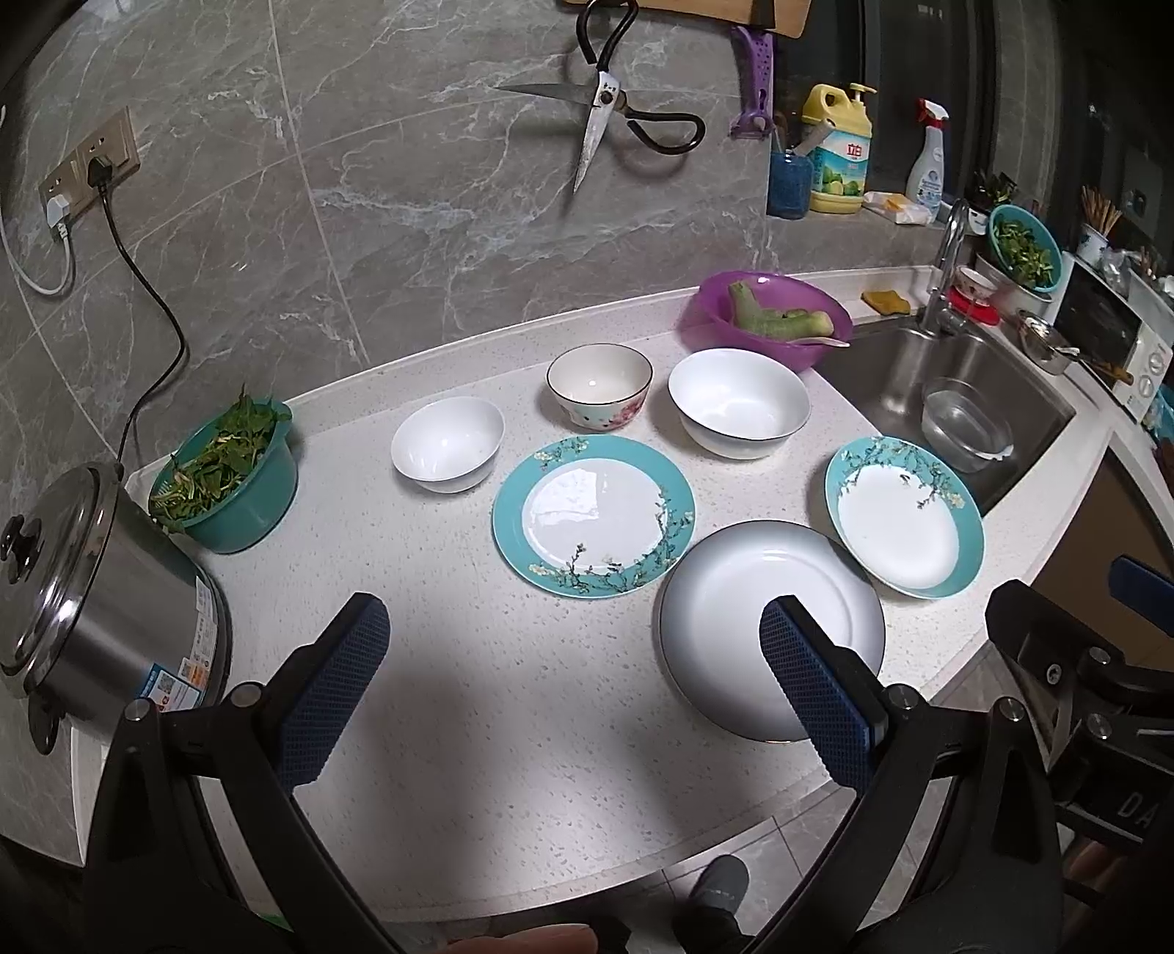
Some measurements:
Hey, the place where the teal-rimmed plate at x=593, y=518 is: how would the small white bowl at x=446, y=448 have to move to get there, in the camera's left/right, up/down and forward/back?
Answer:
16.6cm right, then 7.4cm down, then 4.4cm back
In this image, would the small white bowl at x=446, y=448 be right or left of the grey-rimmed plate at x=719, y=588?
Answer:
left
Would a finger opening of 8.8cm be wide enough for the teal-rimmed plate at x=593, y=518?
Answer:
nope
